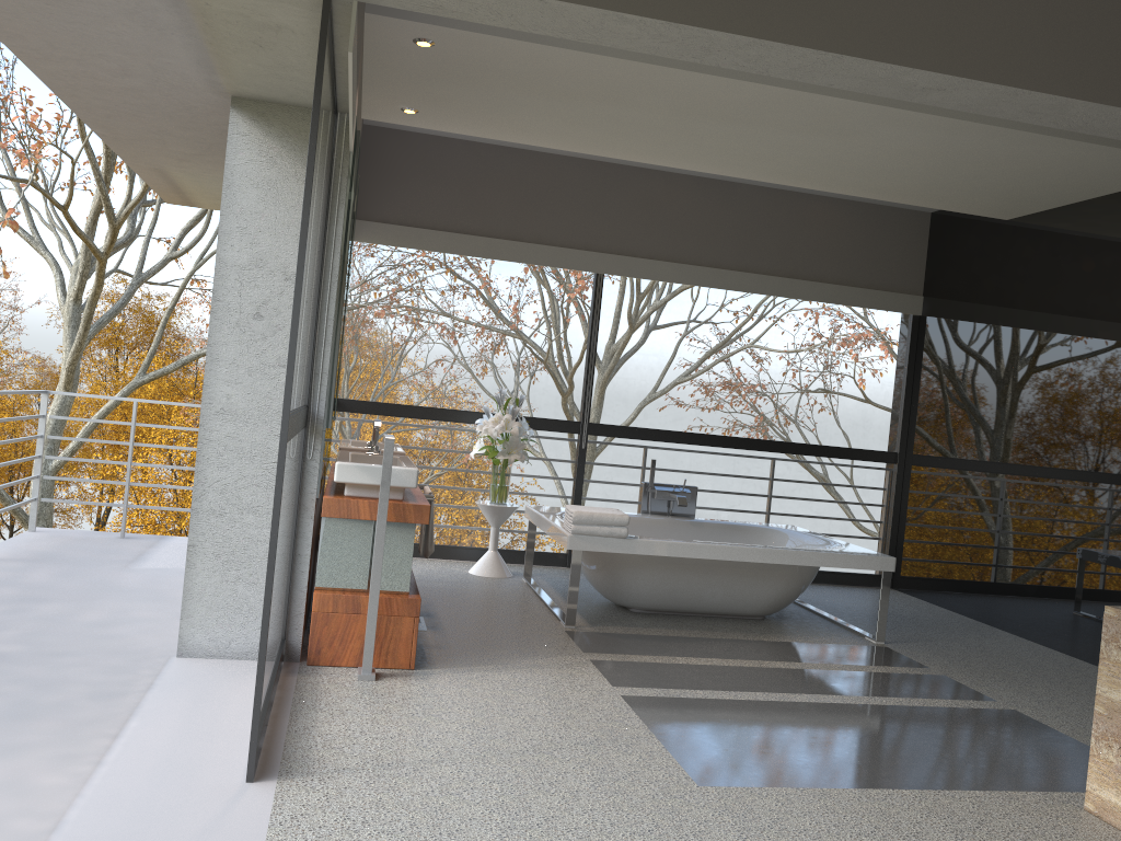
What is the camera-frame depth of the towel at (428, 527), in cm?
513.3
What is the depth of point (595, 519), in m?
5.30
